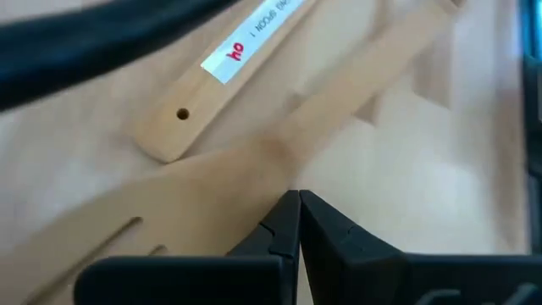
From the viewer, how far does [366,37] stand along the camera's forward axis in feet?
0.472

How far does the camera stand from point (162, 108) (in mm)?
108

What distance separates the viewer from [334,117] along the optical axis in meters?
0.137

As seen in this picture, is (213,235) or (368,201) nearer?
(213,235)

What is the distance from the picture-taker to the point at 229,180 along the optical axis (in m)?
0.115

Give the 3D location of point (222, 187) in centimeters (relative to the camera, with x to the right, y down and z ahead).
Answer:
(-2.1, 1.3, 11.3)

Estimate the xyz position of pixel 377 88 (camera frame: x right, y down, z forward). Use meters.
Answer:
(0.055, -0.035, 0.143)

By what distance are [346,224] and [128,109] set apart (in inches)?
3.50

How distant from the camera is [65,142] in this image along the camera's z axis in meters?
0.094

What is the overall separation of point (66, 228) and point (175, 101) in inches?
2.27

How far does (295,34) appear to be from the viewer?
0.136 m

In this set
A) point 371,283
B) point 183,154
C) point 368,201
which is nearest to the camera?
point 371,283

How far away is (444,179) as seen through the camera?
0.472 feet

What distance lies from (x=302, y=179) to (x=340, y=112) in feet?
0.129

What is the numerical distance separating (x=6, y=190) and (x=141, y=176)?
38 mm

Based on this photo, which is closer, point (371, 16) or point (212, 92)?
point (212, 92)

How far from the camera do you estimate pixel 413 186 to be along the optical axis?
0.140m

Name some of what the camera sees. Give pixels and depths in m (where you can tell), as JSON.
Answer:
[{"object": "labelled spoon", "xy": [246, 59]}, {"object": "slotted spatula", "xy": [170, 213], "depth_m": 0.102}]
